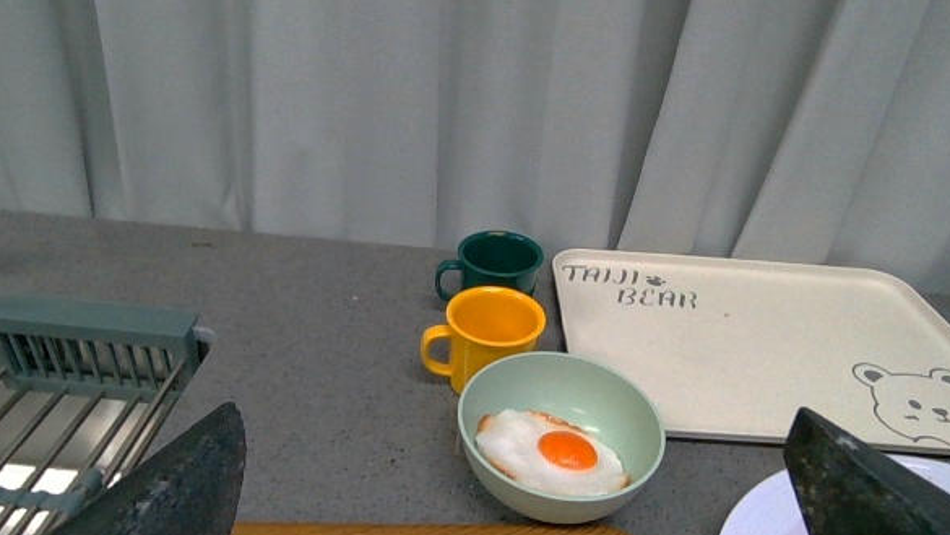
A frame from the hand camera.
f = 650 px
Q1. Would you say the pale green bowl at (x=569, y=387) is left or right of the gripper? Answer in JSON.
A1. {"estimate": "right"}

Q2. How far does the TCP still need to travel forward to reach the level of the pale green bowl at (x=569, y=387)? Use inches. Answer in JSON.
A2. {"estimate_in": 11.9}

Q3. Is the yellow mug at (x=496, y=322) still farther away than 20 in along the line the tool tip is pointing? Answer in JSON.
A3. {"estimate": false}

